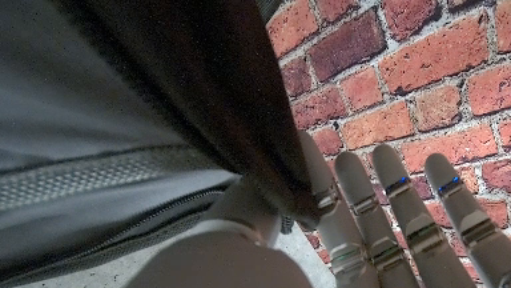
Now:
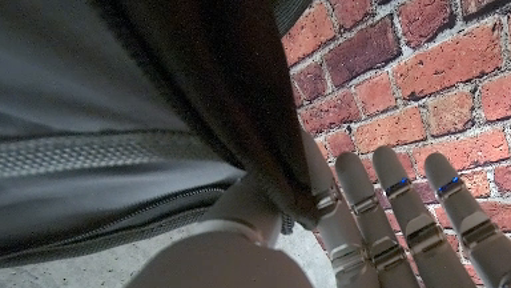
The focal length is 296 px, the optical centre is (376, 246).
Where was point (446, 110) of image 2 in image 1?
[433, 104]
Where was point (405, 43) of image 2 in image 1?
[390, 36]
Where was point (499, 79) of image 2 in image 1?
[486, 72]
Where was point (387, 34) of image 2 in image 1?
[372, 27]
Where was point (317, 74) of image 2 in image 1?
[301, 69]
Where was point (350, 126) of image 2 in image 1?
[337, 122]
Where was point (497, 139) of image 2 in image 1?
[484, 134]
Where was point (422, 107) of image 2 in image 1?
[409, 102]
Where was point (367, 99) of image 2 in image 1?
[354, 94]
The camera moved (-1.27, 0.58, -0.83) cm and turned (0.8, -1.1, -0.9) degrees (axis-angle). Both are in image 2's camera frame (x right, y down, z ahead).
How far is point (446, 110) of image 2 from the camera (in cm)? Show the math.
Same point in image 1: (433, 104)
Lens distortion: small, but non-square pixels can throw off triangulation
Depth by eye: about 51.5 cm
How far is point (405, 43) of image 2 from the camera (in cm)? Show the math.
Same point in image 1: (390, 36)
Lens distortion: small, but non-square pixels can throw off triangulation
Depth by eye: about 49.4 cm
